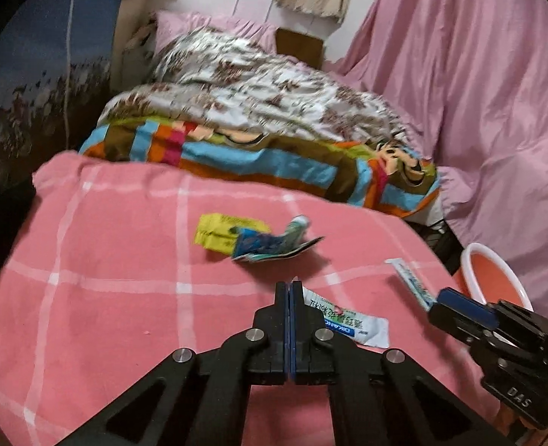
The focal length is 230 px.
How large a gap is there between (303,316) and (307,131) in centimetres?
67.1

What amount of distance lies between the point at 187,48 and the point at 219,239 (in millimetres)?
1164

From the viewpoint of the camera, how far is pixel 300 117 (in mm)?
710

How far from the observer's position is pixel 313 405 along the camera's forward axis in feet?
0.31

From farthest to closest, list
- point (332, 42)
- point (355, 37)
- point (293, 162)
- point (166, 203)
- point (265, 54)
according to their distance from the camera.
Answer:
point (332, 42), point (355, 37), point (265, 54), point (293, 162), point (166, 203)

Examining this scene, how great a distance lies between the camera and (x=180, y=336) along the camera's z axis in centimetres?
11.0

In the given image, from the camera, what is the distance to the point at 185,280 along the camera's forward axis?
0.457 ft

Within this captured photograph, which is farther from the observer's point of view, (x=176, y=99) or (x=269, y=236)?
(x=176, y=99)

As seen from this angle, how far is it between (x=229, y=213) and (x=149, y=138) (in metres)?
0.40

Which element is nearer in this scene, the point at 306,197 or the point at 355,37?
the point at 306,197

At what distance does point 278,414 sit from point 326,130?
73.3 centimetres

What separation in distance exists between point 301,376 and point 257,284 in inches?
3.49

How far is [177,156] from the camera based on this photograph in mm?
468

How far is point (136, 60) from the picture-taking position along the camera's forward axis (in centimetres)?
129.1

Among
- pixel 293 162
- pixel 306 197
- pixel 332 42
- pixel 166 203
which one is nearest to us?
pixel 166 203

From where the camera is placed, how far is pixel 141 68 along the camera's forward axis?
4.401 feet

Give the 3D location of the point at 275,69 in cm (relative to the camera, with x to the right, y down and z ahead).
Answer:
(-0.3, -72.7, 92.5)

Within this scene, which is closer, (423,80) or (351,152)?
(351,152)

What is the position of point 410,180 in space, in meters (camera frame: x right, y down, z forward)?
(0.441, -0.140, 0.649)

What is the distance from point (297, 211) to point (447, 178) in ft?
2.42

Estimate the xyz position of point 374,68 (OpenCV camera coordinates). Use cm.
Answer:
(66.0, -105.0, 119.8)

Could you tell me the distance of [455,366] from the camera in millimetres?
119

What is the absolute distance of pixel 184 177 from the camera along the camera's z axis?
23.5cm
